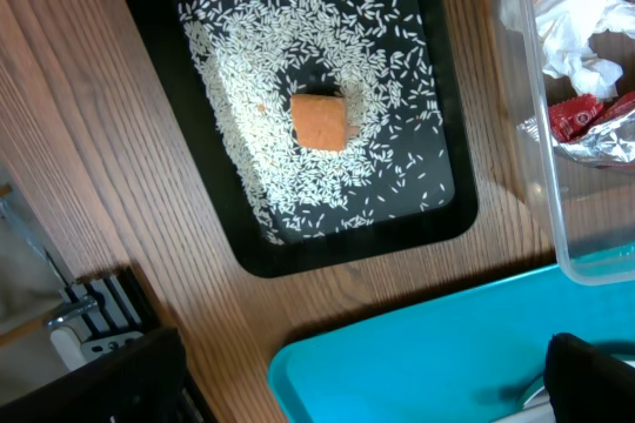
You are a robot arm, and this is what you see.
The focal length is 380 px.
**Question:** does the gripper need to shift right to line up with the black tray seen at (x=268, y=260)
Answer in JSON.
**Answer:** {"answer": false}

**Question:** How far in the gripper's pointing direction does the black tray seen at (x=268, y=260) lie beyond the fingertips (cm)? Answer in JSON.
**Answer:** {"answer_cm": 19.5}

